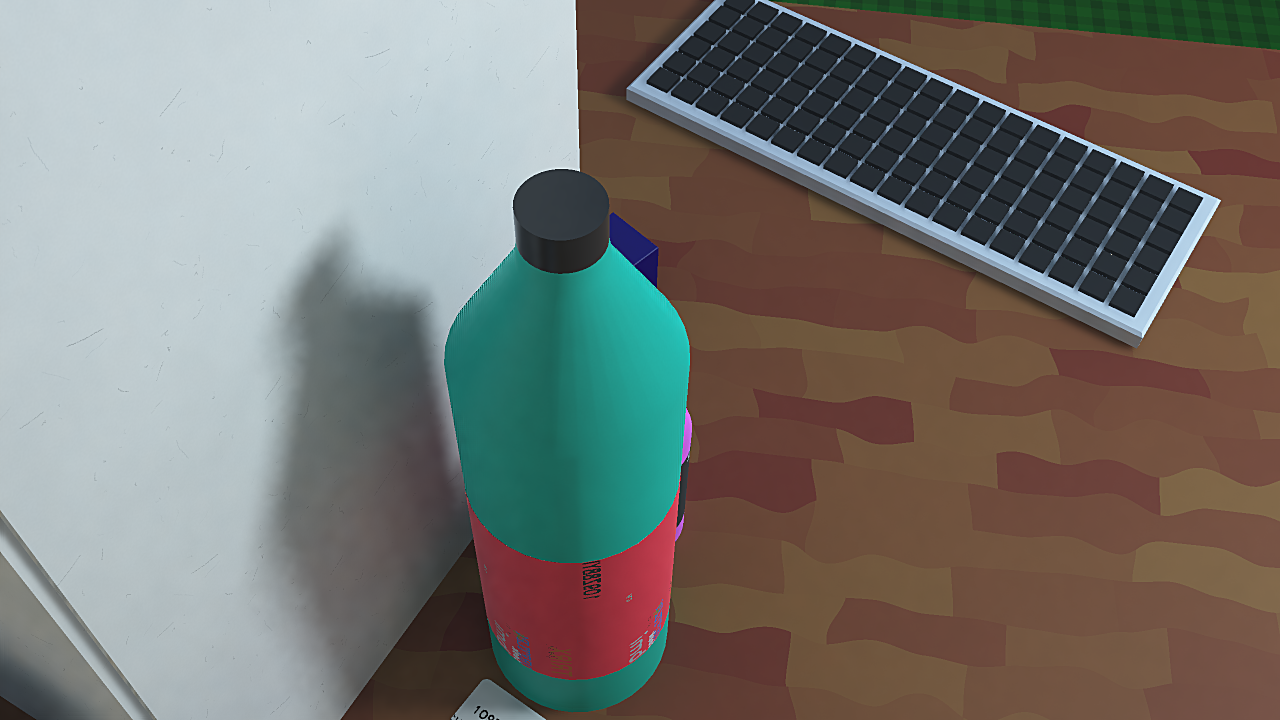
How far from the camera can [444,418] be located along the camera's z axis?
0.595m

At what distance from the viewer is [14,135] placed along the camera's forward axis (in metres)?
0.305

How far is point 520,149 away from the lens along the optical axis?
54.7cm

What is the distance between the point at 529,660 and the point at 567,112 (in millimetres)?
245

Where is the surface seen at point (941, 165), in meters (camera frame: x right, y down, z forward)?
(0.188, -0.122, 0.835)

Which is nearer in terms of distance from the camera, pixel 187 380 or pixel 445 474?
pixel 187 380

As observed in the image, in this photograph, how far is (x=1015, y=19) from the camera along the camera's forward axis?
7.583 feet

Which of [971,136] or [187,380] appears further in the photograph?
[971,136]

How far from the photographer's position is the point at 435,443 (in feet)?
1.962

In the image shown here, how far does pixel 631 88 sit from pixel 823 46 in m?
0.135

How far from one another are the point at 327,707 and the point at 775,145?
1.444 feet

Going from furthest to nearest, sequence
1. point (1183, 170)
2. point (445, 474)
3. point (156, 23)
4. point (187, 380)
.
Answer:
1. point (1183, 170)
2. point (445, 474)
3. point (187, 380)
4. point (156, 23)

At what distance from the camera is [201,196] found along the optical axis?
37.5 centimetres

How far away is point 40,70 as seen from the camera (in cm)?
30.4

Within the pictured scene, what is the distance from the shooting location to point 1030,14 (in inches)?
91.34

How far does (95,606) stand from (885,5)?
2.120m

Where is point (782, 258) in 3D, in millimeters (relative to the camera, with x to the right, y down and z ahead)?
(86, -62, 810)

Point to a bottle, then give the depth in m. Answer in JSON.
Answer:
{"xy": [571, 449], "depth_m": 0.452}
